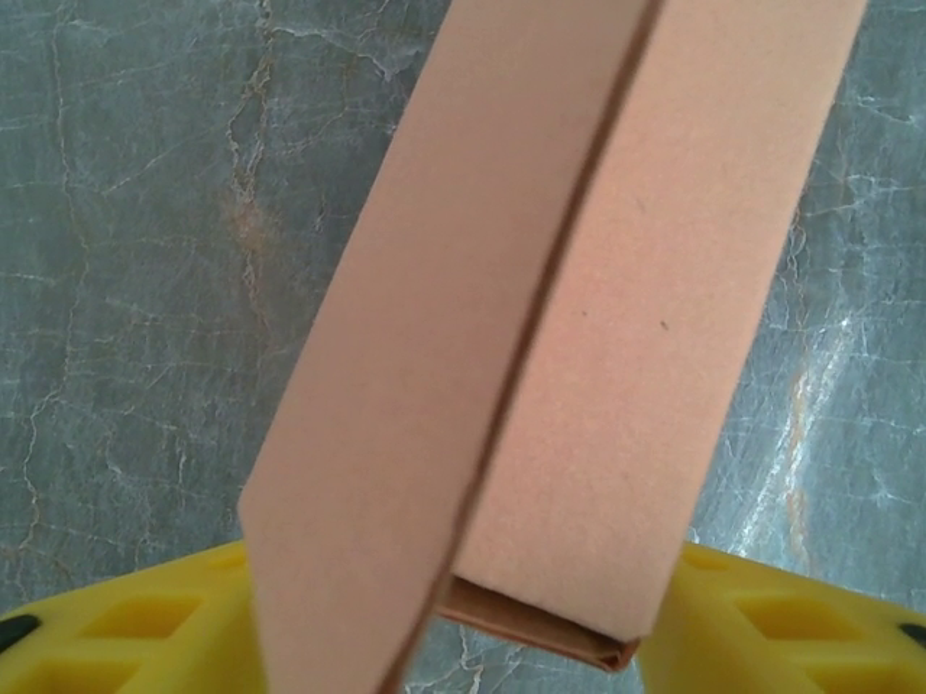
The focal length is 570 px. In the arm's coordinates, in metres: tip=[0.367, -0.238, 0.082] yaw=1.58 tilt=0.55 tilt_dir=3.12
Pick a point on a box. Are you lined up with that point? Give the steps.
Box: pixel (528, 343)
Spot straight below the gripper: (463, 558)
Error right in the picture ≈ 0.007 m
Error up in the picture ≈ 0.032 m
Picture right, in the arm's axes = (cos(yaw), sin(yaw)) = (cos(1.58), sin(1.58)) = (-0.009, 1.000)
Picture up, in the arm's axes = (-sin(yaw), cos(yaw)) = (-1.000, -0.009)
Move = error right × picture right + error up × picture up = 0.007 × (-0.009, 1.000) + 0.032 × (-1.000, -0.009) = (-0.032, 0.007) m
Target = tip + move = (0.367, -0.238) + (-0.032, 0.007) = (0.335, -0.231) m
Length of the move = √((-0.032)² + 0.007²) = 0.033 m
Lined up (within 0.02 m)? 0.033 ≥ 0.02, so no
